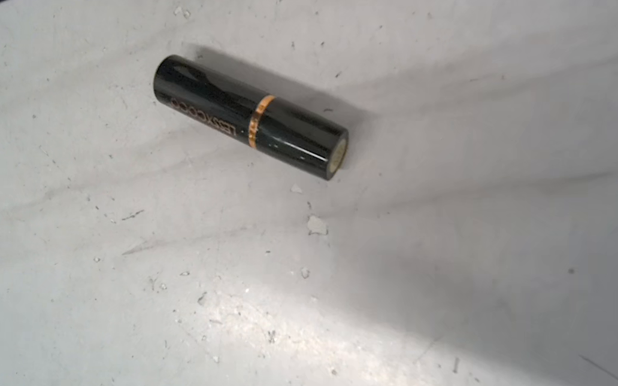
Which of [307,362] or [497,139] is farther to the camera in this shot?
[307,362]

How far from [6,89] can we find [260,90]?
0.156 metres

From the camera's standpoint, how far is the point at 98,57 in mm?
191

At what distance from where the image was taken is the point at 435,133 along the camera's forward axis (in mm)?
143

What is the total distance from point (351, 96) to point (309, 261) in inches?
2.44

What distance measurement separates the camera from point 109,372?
0.197 m

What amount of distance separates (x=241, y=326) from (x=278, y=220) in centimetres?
4.6

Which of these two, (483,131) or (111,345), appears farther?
(111,345)

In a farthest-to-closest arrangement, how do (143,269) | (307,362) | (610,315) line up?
(143,269) → (307,362) → (610,315)

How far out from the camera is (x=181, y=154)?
0.178 metres

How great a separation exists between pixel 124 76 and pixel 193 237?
0.256 feet

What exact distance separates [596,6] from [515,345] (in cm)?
10.5

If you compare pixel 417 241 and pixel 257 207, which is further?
pixel 257 207

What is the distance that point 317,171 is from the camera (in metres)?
0.143

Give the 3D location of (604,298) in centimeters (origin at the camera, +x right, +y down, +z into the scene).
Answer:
(9.3, 3.1, 12.9)

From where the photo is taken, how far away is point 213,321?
0.176 m

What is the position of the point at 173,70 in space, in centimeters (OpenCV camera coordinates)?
(-5.4, -4.5, 15.8)

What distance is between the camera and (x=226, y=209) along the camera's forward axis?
0.171 m

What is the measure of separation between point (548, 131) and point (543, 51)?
2.4cm

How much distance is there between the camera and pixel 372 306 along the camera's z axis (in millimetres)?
153

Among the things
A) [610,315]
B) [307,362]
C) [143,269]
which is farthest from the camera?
[143,269]

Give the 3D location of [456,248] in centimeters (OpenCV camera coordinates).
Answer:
(5.2, 1.8, 14.2)

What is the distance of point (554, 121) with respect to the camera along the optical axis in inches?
5.17
